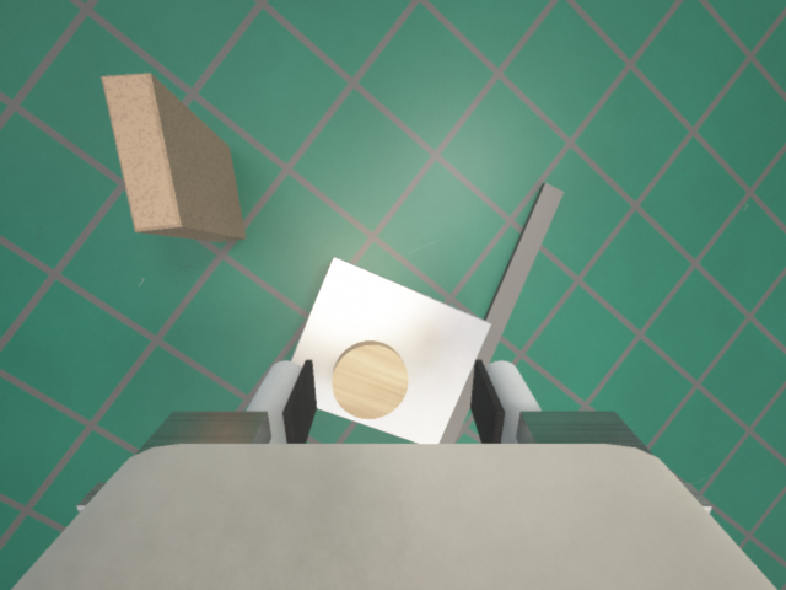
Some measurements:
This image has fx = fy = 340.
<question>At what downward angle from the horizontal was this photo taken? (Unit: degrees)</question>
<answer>80 deg</answer>
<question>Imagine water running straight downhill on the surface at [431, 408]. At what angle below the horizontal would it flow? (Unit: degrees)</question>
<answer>0 deg</answer>
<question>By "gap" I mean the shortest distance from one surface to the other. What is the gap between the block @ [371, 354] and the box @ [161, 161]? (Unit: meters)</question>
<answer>0.04 metres</answer>
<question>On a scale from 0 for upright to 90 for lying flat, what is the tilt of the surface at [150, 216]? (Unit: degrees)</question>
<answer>90 deg</answer>
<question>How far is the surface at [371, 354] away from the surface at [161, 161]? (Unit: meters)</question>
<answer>0.09 metres</answer>
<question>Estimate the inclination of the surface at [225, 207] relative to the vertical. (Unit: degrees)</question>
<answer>0 deg</answer>
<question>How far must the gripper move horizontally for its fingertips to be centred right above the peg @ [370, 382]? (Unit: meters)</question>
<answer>0.01 metres</answer>
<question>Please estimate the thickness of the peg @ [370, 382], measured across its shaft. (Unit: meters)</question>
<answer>0.03 metres</answer>
